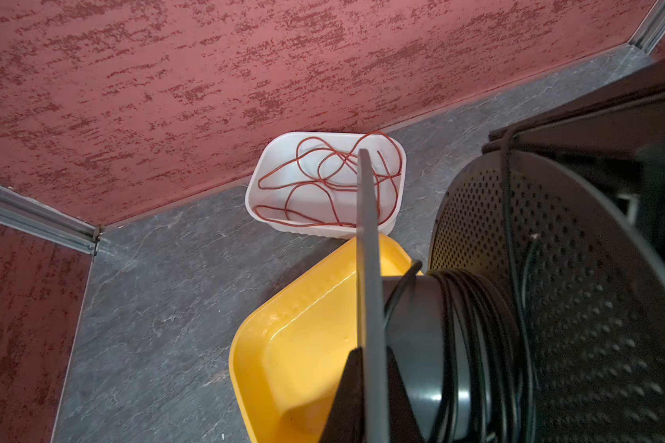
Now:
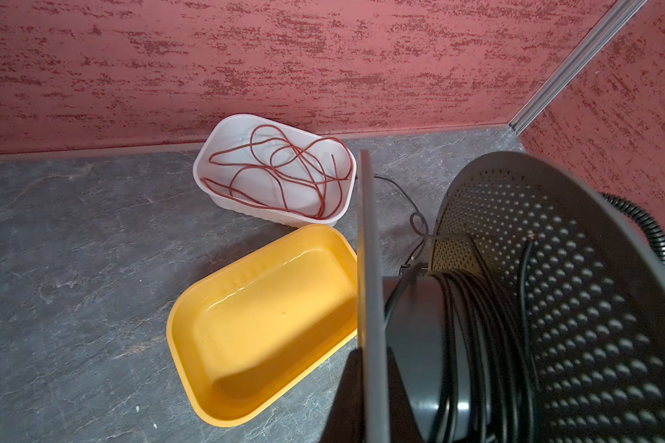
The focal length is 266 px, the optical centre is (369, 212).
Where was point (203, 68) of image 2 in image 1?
[238, 100]
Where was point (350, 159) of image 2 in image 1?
[398, 151]
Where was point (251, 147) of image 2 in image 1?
[298, 164]
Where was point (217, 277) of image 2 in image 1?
[271, 305]
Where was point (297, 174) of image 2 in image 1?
[348, 181]
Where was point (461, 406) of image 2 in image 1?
moved
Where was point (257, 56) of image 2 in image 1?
[280, 70]
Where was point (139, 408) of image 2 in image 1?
[224, 436]
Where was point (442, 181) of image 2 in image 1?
hidden
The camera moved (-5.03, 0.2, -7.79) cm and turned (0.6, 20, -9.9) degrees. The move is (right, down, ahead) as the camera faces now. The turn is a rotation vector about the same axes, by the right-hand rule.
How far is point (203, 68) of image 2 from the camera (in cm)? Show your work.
Match in image 1: (238, 100)
Lens distortion: small, but non-square pixels can throw off triangulation
Estimated depth ~ 40.1 cm
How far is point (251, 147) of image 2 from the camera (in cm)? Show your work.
Match in image 1: (298, 164)
Lens distortion: small
With the camera's turn undone = (298, 164) rotated by (-0.6, -20, 9.9) degrees = (196, 137)
Shift in x = 196 - 251 = -55 px
Pixels from centre = 196 - 369 = -173 px
Depth = (focal length * move right - pixels from centre * move ahead) / shift = (266 * (-5.03) - (-173) * (-7.79)) / (-55) = (-1337.98 - 1347.67) / (-55) = -2685.65 / (-55) = 48.8 cm
